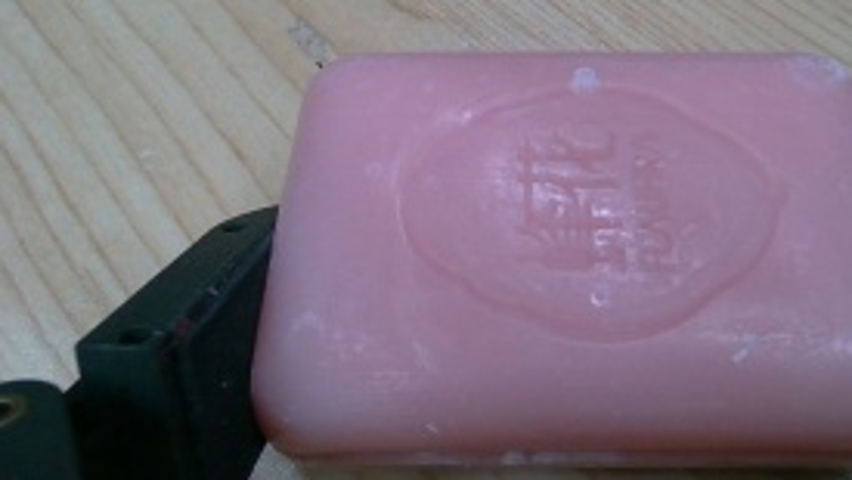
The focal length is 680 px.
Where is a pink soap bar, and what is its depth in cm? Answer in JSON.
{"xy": [590, 277], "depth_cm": 7.2}
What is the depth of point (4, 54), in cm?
12.5
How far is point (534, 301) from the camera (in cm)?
7.1
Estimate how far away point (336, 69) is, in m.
0.09
